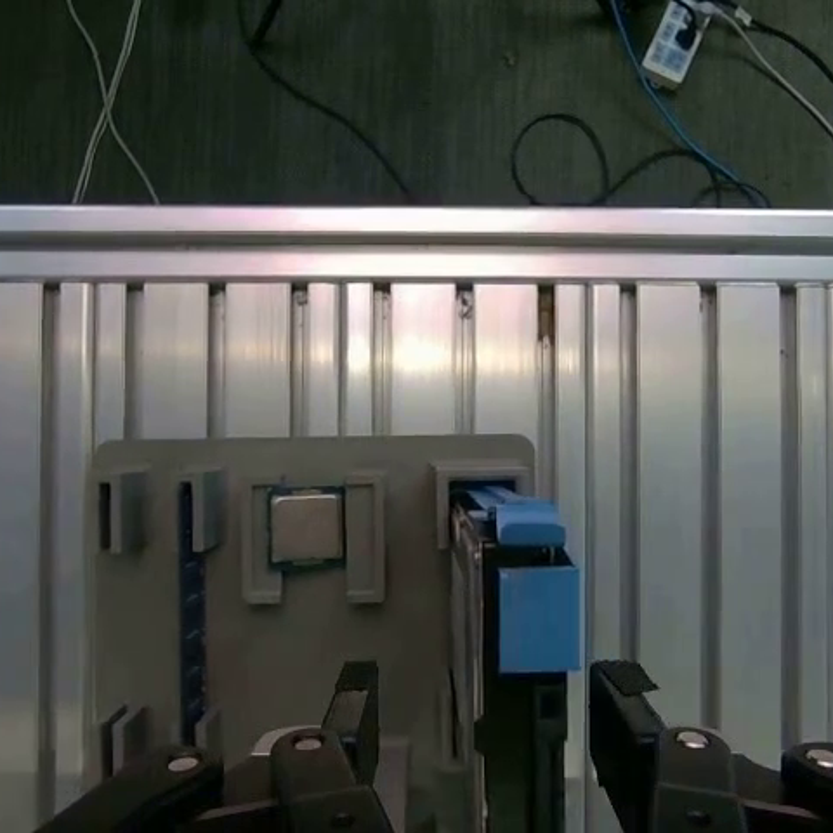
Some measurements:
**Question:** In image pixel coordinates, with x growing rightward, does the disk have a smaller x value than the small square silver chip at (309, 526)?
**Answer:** no

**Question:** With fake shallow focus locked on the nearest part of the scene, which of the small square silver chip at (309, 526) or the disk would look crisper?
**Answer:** the disk

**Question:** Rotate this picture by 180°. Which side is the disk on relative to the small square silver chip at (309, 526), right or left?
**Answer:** left

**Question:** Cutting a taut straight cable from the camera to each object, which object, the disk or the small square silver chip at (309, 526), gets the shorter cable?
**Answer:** the disk

